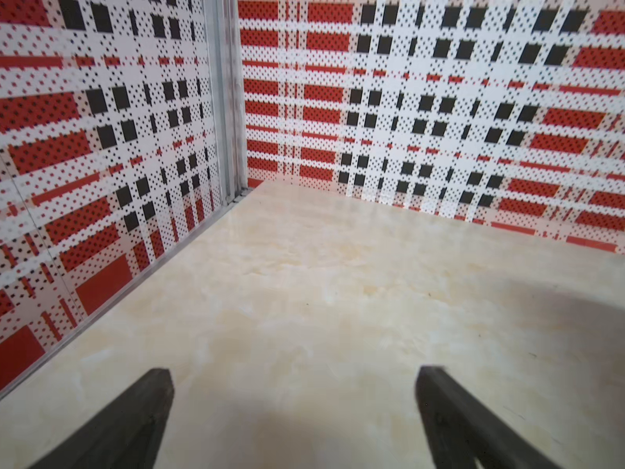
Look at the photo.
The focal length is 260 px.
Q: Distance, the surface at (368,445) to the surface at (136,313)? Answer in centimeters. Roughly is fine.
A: 23 centimeters.
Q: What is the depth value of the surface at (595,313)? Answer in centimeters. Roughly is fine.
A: 33 centimeters.
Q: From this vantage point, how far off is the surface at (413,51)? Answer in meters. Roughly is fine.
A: 0.40 meters.
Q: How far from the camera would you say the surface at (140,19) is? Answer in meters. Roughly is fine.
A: 0.28 meters.
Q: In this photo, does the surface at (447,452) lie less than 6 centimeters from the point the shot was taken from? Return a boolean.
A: False
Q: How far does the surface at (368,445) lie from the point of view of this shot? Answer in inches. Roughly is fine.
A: 7 inches.
